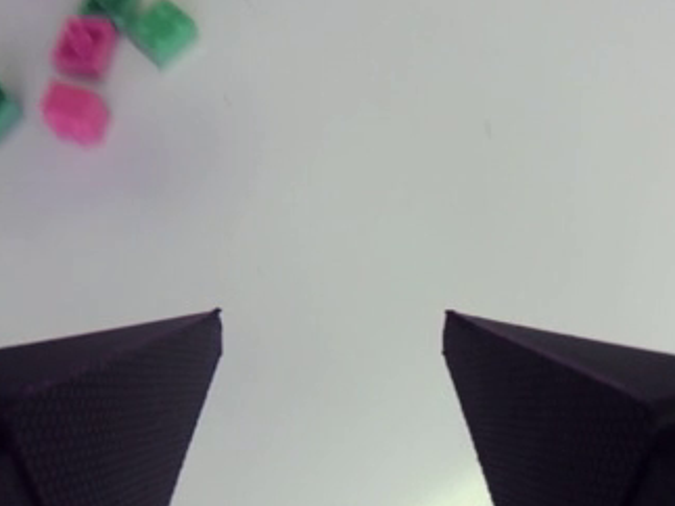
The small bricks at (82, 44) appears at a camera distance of 9 inches.
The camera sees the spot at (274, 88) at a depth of 10 inches.
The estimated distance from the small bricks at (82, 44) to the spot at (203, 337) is 9 inches.
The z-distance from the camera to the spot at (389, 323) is 10 inches.
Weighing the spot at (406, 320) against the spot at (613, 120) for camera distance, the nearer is the spot at (406, 320).
